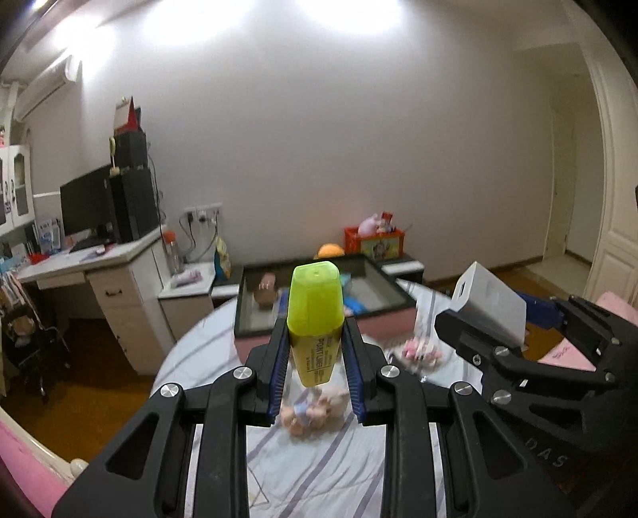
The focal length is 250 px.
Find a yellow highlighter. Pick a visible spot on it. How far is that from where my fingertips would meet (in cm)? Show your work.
Where the fingertips would meet: at (313, 326), depth ≈ 13.1 cm
Yellow highlighter: at (315, 303), depth ≈ 10.5 cm
Ahead = object depth − fingertip depth = 10.5 − 13.1 = -2.6 cm
Right of the fingertips ≈ 0.1 cm
Down from the fingertips ≈ -1.7 cm
Distance = √(ahead² + right² + down²) = √((-2.6)² + 0.1² + (-1.7)²) = 3.1 cm
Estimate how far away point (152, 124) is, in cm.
107.6
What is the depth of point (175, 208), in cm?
130.7
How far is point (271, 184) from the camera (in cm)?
137.3
